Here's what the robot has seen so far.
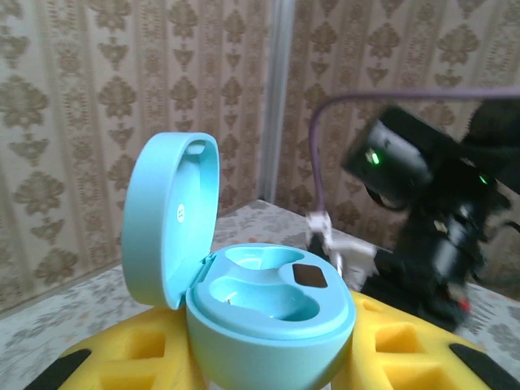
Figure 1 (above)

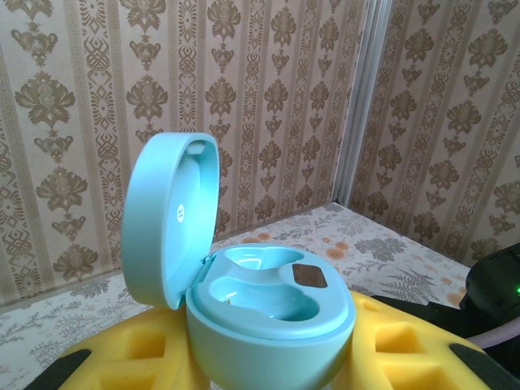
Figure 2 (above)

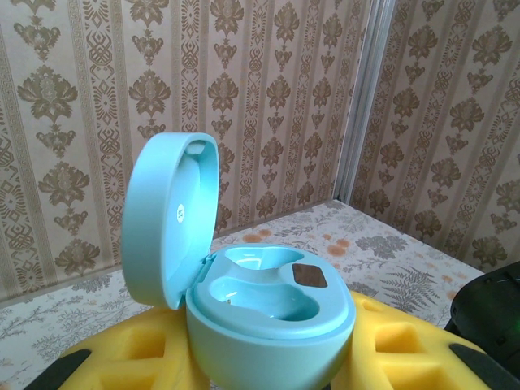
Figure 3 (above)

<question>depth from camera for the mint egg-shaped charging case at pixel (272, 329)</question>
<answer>Approximately 5.7cm</answer>
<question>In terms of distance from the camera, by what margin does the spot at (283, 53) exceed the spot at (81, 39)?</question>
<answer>Approximately 22.3cm</answer>
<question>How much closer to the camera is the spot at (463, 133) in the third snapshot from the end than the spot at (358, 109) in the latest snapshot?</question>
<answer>24.1cm</answer>
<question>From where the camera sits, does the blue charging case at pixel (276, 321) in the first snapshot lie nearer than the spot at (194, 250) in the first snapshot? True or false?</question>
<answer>True</answer>
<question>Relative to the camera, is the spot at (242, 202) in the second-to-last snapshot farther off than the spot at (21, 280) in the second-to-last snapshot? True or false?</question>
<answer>True</answer>
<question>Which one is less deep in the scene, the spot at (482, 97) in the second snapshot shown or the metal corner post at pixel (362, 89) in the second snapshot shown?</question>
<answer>The spot at (482, 97) in the second snapshot shown</answer>
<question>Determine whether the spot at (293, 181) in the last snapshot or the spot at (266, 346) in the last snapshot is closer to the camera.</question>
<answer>The spot at (266, 346) in the last snapshot</answer>
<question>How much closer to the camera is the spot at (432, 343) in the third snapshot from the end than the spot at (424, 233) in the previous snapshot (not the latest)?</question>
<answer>74.3cm</answer>
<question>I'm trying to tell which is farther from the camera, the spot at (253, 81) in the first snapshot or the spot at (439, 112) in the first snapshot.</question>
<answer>The spot at (253, 81) in the first snapshot</answer>
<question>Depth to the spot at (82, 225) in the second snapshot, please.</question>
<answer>Approximately 52.8cm</answer>
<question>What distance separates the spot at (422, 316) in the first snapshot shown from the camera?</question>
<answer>Approximately 20.7cm</answer>
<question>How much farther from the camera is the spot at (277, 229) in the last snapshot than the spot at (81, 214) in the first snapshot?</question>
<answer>19.0cm</answer>
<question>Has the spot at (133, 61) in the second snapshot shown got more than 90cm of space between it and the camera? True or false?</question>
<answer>False</answer>
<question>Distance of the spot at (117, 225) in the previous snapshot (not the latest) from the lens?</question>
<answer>Approximately 56.7cm</answer>
